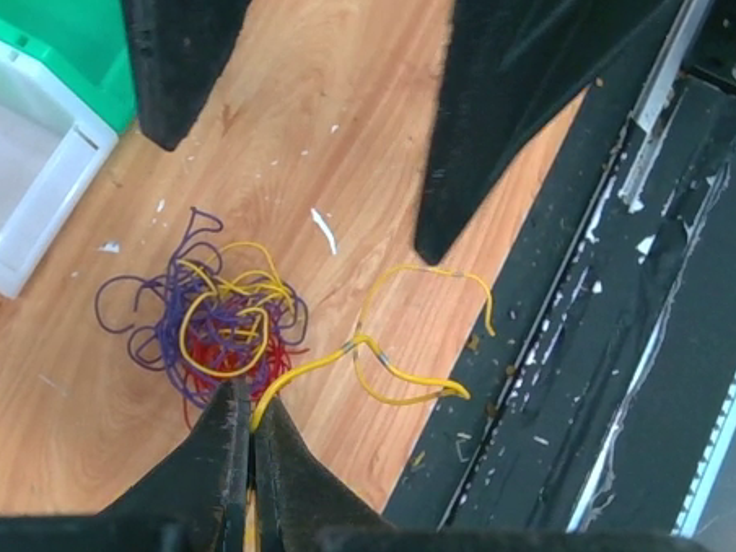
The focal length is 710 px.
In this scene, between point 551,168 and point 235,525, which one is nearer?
point 235,525

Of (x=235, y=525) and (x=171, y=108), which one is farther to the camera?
(x=171, y=108)

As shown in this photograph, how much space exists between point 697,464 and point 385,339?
0.659 ft

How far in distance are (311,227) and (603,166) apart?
20.0cm

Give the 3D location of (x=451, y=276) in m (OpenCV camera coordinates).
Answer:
(0.051, 0.000, 0.462)

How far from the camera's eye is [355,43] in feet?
1.62

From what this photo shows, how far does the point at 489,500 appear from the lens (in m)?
0.43

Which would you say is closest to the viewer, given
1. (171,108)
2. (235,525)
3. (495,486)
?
(235,525)

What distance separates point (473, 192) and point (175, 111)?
0.253 feet

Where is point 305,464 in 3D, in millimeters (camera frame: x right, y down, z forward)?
(-9, 27, 100)

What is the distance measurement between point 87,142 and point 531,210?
287mm

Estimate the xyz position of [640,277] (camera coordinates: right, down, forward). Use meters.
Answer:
(0.171, 0.002, 0.480)

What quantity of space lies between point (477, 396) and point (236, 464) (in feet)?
1.19

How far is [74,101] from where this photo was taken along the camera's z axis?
395 millimetres

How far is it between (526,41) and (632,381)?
0.38 meters

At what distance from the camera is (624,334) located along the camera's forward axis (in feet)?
1.53

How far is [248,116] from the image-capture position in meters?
0.47

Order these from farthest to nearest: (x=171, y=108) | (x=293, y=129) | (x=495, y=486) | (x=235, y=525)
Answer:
1. (x=293, y=129)
2. (x=495, y=486)
3. (x=171, y=108)
4. (x=235, y=525)

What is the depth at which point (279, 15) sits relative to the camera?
1.616 feet

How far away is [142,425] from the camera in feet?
1.34

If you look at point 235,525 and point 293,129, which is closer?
point 235,525

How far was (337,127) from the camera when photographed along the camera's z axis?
1.564 ft

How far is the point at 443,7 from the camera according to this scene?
0.51 metres
